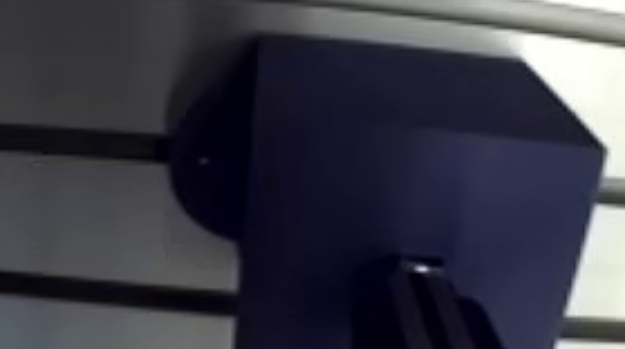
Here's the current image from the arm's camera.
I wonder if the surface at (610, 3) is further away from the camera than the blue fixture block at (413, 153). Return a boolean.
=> True
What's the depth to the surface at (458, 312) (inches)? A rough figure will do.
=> Around 6 inches
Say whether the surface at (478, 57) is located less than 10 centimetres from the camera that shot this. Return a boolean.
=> False
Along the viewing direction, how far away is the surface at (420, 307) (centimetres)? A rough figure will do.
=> Around 16 centimetres
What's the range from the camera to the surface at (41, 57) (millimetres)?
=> Around 232 millimetres
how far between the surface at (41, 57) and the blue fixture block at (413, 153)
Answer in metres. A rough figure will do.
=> Around 0.12 metres
